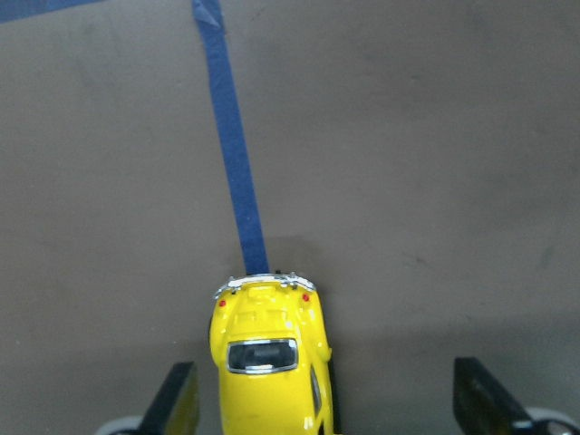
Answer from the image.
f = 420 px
my fingertips and the yellow beetle car at column 268, row 344: how far apart? Reply in plain English. Around 2.4 cm to the yellow beetle car at column 268, row 344.
